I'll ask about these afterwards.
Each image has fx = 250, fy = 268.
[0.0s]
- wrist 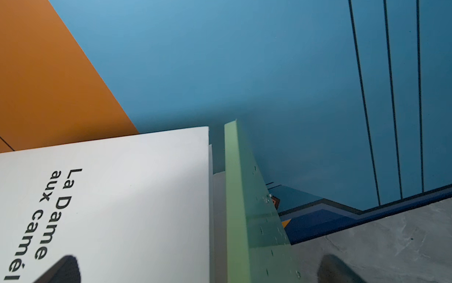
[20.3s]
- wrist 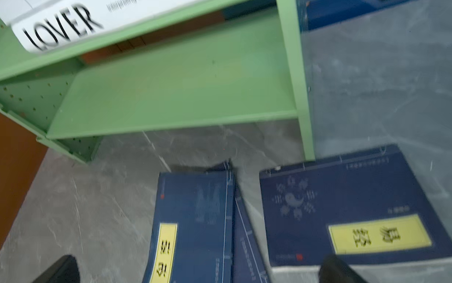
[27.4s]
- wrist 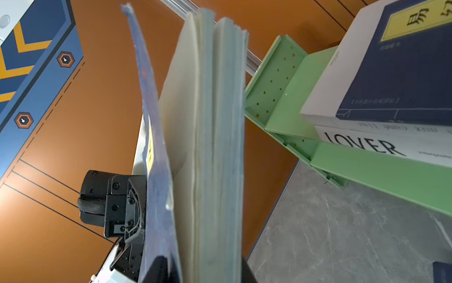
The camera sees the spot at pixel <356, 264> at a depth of 568 mm.
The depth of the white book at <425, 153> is 249 mm.
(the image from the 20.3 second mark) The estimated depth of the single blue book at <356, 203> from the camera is 333 mm.
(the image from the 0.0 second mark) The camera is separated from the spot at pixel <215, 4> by 289 mm.
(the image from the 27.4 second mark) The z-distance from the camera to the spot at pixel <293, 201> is 814 mm.
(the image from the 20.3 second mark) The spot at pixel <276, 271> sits 336 mm from the camera.
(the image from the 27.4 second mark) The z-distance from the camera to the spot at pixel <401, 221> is 543 mm.
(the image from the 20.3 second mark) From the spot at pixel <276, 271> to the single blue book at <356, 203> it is 129 mm.
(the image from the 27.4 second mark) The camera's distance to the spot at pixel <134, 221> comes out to 269 mm.
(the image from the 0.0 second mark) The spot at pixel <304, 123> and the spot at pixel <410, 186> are 245 mm apart.
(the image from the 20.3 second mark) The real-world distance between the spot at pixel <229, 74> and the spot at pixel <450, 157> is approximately 289 mm.
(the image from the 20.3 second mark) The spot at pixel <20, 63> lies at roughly 280 mm from the camera.
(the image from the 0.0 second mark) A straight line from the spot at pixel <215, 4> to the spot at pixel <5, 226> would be 298 mm long.
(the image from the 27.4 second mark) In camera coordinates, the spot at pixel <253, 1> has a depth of 626 mm.
